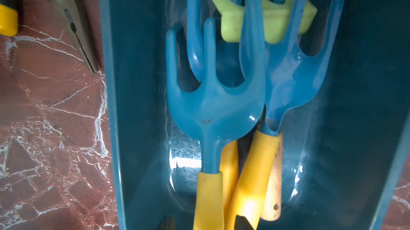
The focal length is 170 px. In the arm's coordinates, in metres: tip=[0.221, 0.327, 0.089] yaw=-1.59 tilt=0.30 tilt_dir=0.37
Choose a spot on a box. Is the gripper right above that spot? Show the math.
Box: pixel (135, 138)
Where the gripper would land: (213, 166)
Error right in the image ≈ -0.055 m
Error up in the image ≈ 0.039 m
Image right, in the arm's axes = (cos(yaw), sin(yaw)) = (cos(-1.59), sin(-1.59)) = (-0.019, -1.000)
Image up, in the arm's axes = (-sin(yaw), cos(yaw)) = (1.000, -0.019)
Move = error right · image right + error up · image up = -0.055 · (-0.019, -1.000) + 0.039 · (1.000, -0.019) = (0.040, 0.054) m
Target = tip + move = (0.221, 0.327) + (0.040, 0.054) = (0.261, 0.381) m
Length of the move = √(0.040² + 0.054²) = 0.067 m
Lined up (within 0.02 m)? 0.067 ≥ 0.02, so no
